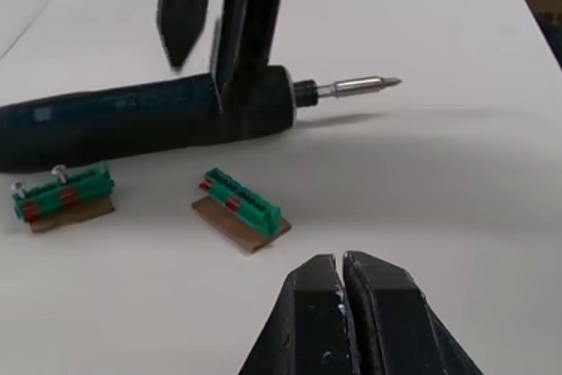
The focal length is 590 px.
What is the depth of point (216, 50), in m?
0.28
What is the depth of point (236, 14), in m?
0.26
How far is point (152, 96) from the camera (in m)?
0.31
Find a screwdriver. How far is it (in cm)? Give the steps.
Location: (87, 128)
Endpoints: (181, 79), (191, 146)
Size in pixels = sqrt((191 - 181)**2 + (146 - 79)**2) = 68 px
True size ~ 3.6 cm
Distance from the camera = focal length * true size / size in pixels = 590 * 3.6 / 68 = 31.2 cm
